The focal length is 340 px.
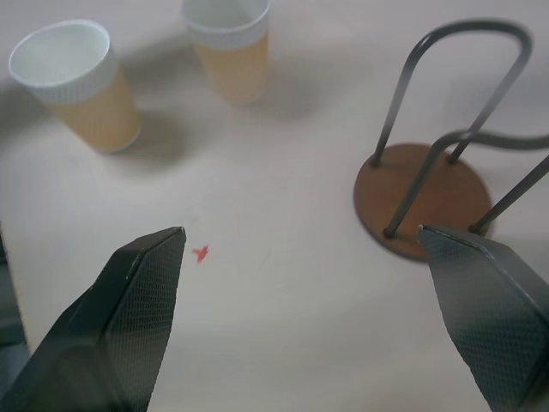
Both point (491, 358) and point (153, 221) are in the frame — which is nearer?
point (491, 358)

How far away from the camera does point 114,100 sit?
27.4 cm

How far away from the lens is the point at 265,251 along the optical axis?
0.856 feet

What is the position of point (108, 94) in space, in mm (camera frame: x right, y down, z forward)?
(-128, -88, 266)

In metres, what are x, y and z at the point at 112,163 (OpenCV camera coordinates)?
(-0.146, -0.039, 0.312)

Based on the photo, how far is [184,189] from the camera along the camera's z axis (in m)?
0.294

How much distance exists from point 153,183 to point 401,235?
212 mm

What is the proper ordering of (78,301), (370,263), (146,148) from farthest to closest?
(146,148)
(370,263)
(78,301)

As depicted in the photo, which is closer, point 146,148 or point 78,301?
point 78,301

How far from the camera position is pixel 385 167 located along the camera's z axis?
28.7 centimetres

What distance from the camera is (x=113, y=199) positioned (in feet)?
0.964

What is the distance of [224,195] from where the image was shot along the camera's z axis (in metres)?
0.288

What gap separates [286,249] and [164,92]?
0.215 meters

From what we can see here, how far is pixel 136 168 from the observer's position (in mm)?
308

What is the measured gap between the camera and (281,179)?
29.3cm

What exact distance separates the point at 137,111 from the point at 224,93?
0.084 m

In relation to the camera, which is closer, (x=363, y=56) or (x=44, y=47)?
(x=44, y=47)

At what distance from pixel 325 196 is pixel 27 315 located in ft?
0.812

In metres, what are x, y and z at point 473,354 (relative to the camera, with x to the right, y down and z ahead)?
(0.046, 0.034, 0.075)

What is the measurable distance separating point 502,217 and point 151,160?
299 millimetres

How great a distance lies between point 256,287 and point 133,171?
0.158 meters

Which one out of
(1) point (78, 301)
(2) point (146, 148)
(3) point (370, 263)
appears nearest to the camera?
(1) point (78, 301)

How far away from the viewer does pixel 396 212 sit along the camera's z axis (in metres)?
0.249
